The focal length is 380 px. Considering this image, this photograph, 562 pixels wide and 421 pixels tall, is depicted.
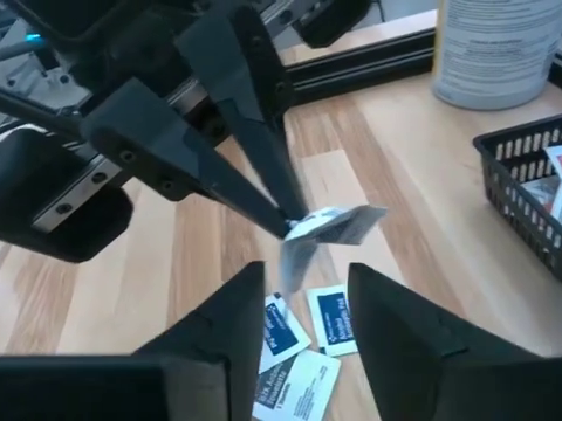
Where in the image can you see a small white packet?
(331, 226)

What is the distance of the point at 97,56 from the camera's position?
142 millimetres

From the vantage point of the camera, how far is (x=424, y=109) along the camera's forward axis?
0.407 meters

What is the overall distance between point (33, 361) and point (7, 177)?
131 mm

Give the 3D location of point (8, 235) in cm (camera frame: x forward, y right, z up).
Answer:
(14.8, -10.9, -1.0)

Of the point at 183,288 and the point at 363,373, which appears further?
the point at 183,288

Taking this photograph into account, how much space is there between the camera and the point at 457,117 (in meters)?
0.386

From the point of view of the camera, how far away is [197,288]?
298 millimetres

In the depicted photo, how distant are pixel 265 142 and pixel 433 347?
0.093 metres

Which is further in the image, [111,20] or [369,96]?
[369,96]

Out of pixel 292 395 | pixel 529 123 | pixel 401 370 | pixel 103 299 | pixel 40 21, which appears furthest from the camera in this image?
pixel 103 299

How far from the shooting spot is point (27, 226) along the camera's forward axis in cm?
15.0

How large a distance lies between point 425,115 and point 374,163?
9.2 cm

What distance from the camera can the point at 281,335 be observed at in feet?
0.831

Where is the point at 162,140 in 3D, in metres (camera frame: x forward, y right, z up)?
(0.127, -0.040, 0.023)

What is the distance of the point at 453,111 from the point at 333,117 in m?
0.125

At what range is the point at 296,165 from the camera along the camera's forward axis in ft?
1.258

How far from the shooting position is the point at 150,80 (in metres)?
0.139
